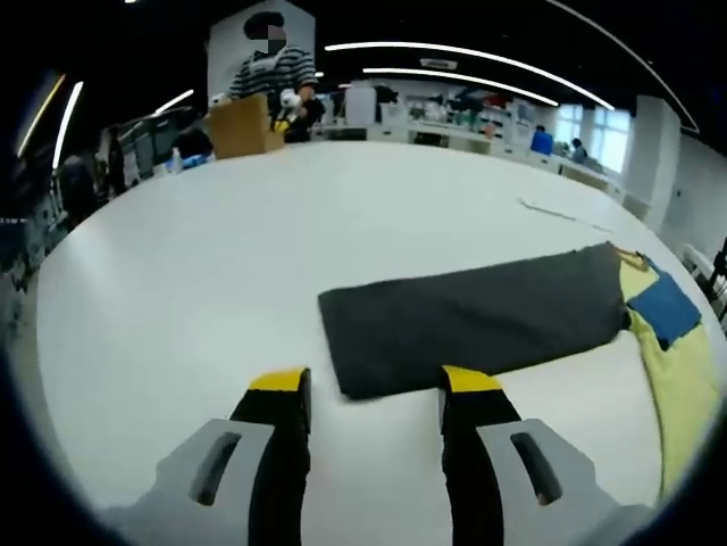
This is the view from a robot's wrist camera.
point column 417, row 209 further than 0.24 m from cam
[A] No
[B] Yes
[B]
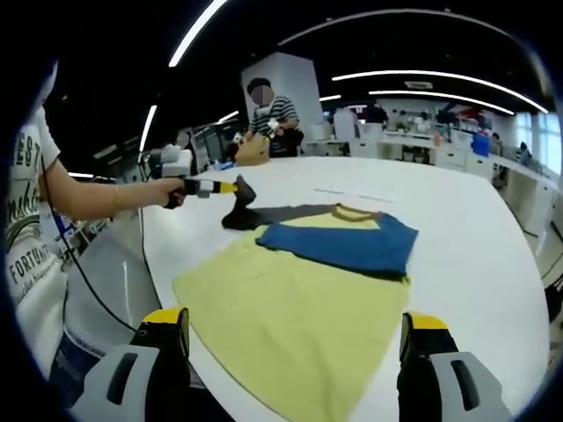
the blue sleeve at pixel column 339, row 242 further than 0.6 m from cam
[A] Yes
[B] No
[B]
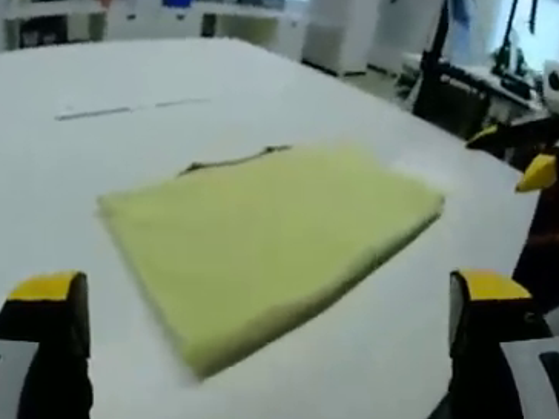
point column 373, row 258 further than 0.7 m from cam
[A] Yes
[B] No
[B]
